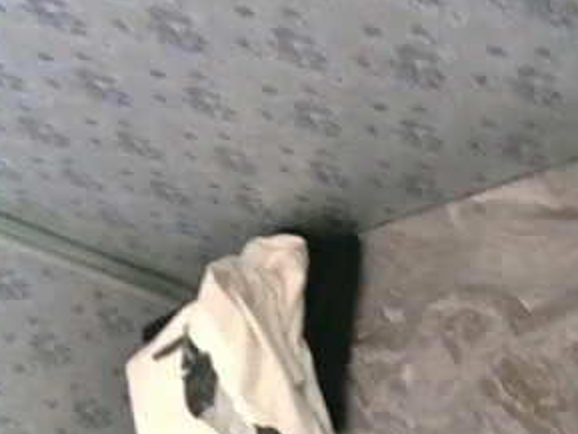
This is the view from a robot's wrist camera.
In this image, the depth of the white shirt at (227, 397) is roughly 76.6 cm.
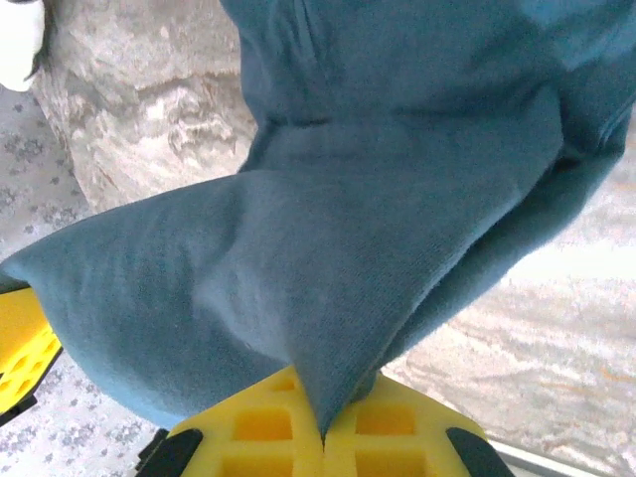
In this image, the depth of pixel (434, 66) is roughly 19.7 cm.
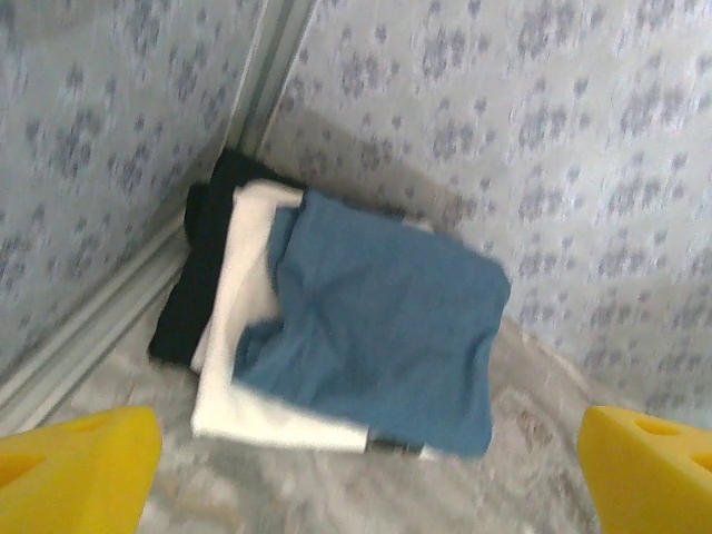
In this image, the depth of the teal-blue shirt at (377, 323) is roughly 36.8 cm.
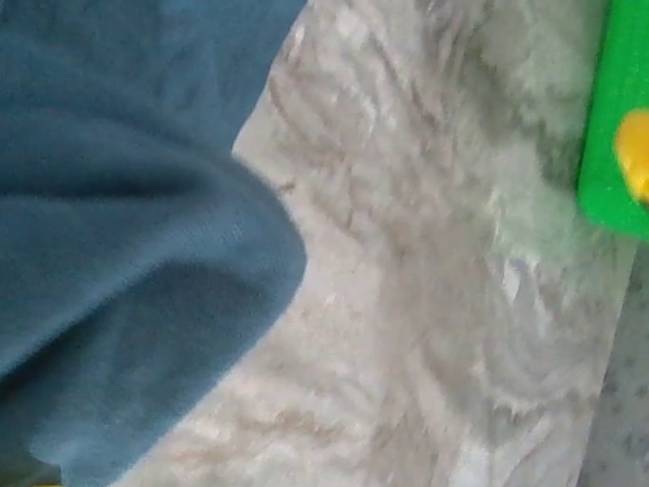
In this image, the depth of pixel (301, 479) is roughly 32.5 cm.
